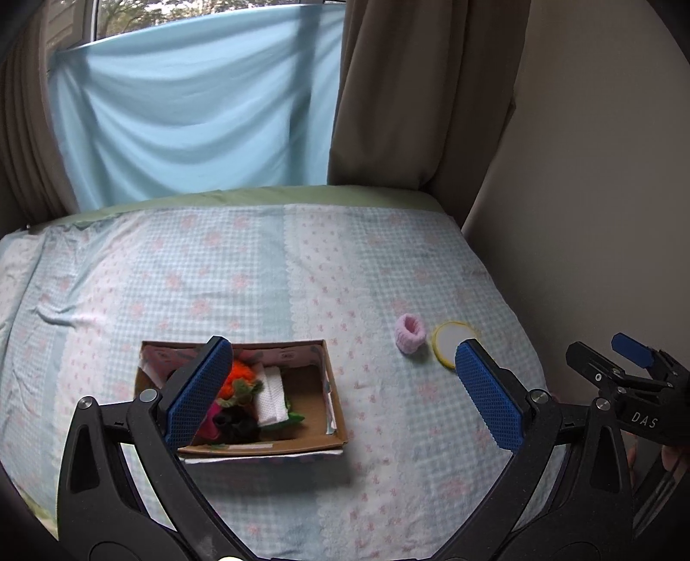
Operator: farther from camera: point (373, 51) or point (325, 360)?
Robot: Point (373, 51)
Operator: How much extra distance from the camera does point (280, 103) have compared with point (547, 284)? No need to be exact. Don't use digits.
Robot: Nineteen centimetres
Operator: What distance is point (472, 276) from the camera at? No need to be exact. Don't use digits.
Robot: Sixty-six centimetres
Operator: Looking at this photo, what's the depth of point (540, 136)? No need to be exact. Don't use digits.
Robot: Fifty-seven centimetres
Operator: depth of point (539, 246)
No need to be exact. Don't use digits.
Robot: Sixty-five centimetres
Operator: If you stretched a string from point (539, 246) straight to point (472, 276), how long would it be? No need to be exact. Don't use digits.
Robot: Twenty-six centimetres
